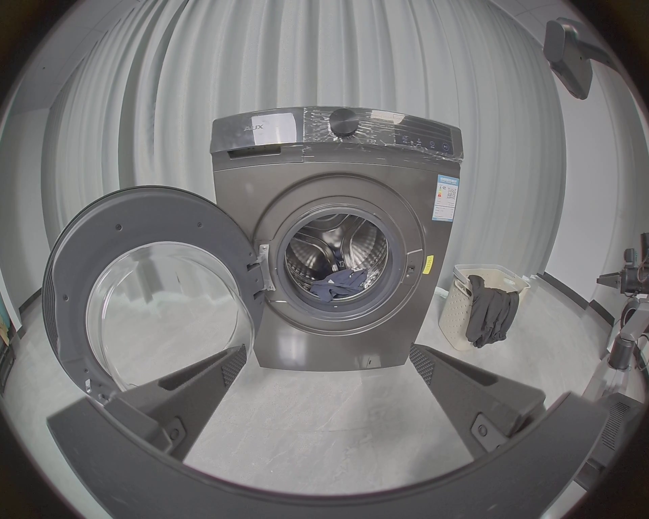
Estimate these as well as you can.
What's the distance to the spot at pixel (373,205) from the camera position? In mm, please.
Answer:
About 386 mm.
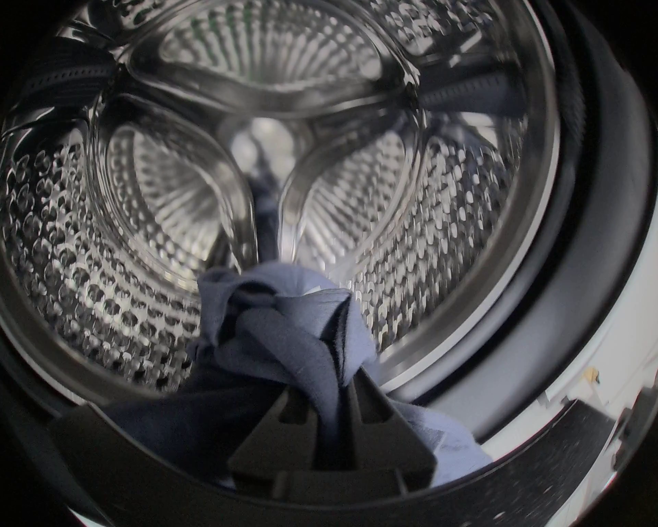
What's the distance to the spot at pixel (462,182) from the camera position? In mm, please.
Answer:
About 183 mm.
